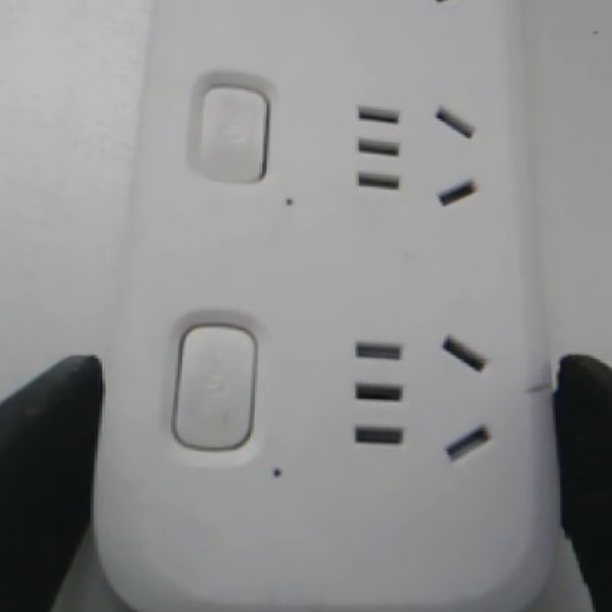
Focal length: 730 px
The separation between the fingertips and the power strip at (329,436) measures 1.1 cm.
